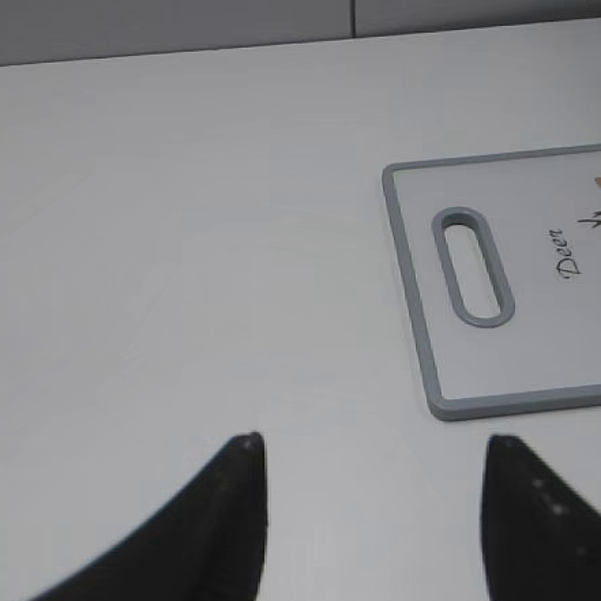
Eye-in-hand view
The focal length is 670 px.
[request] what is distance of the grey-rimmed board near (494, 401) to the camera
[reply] 38.1 cm
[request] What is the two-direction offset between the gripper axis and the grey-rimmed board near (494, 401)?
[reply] 7.2 cm right, then 11.2 cm down
